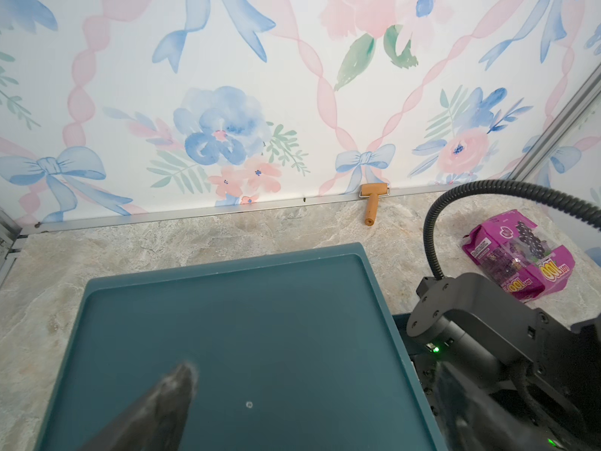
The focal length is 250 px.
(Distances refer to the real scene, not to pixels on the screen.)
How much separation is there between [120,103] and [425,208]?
0.607 m

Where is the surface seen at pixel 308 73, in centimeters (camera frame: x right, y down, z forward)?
(1.4, -23.3, 41.9)

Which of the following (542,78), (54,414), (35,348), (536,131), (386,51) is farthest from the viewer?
(536,131)

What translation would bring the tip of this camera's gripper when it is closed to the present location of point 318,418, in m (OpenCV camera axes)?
(0.005, 0.049, 0.045)

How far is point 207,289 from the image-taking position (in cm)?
18.1

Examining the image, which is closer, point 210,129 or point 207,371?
point 207,371

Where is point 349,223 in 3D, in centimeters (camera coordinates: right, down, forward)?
(10.7, -0.3, 53.4)

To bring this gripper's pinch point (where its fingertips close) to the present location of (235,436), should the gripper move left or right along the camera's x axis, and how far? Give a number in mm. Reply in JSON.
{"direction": "left", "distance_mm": 40}

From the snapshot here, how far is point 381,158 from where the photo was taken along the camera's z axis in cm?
57.1

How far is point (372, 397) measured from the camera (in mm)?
147

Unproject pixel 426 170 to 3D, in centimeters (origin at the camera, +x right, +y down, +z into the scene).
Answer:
(32.4, -13.1, 62.7)

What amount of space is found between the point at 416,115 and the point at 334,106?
185mm

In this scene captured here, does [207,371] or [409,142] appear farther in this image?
[409,142]

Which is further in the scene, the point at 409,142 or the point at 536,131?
the point at 536,131

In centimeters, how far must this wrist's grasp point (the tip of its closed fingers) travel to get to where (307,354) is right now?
7.0

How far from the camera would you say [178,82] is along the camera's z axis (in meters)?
0.389

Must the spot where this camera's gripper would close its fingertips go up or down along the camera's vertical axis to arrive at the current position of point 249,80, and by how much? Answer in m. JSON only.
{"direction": "up", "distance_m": 0.266}

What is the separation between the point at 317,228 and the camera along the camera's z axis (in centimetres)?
51.7

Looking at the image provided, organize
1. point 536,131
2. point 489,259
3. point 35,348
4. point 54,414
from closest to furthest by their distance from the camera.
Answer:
1. point 54,414
2. point 35,348
3. point 489,259
4. point 536,131

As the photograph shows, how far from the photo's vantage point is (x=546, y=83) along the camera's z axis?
52.5cm

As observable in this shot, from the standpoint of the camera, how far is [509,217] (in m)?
0.489

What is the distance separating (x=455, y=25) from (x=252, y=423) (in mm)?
577

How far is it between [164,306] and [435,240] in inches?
20.31

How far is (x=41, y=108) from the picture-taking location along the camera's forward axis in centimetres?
37.5

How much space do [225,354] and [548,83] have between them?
2.583 ft

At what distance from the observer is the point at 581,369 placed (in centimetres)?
14.4

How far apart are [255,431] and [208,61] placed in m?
0.421
